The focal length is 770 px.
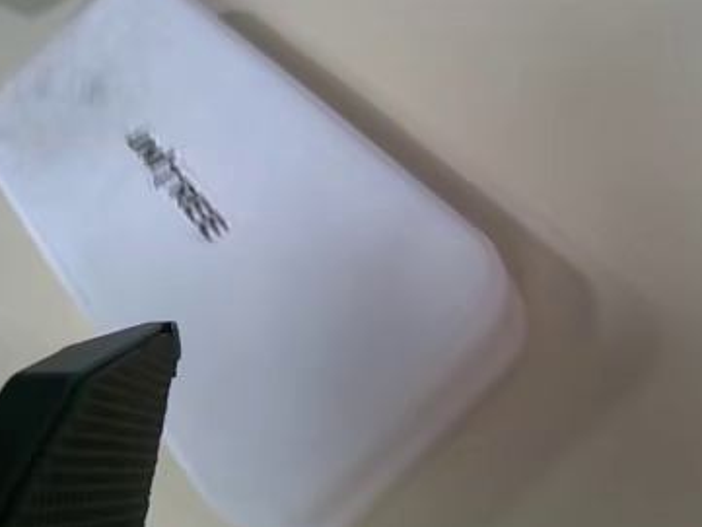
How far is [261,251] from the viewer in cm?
18.3

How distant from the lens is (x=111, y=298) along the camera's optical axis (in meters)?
0.197

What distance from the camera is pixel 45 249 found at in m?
0.217

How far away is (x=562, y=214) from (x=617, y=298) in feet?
0.093

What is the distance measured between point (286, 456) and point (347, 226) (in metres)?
0.053

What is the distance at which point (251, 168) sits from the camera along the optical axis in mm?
197

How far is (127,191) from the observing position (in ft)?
0.693

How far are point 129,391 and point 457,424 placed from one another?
0.107m

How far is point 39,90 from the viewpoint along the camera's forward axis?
24.7 cm

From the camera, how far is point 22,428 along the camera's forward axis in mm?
67

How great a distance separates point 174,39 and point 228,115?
4.0cm

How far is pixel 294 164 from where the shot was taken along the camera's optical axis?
191 millimetres

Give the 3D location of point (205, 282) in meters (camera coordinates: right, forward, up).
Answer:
(-0.035, 0.186, -0.005)

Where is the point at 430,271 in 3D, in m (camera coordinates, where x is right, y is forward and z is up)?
(0.017, 0.162, -0.002)

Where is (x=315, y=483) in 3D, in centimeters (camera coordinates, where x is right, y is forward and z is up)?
(-0.7, 15.3, -4.4)

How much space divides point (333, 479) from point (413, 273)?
46 millimetres

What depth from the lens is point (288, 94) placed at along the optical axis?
20.5 centimetres

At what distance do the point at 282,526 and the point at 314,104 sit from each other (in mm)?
106
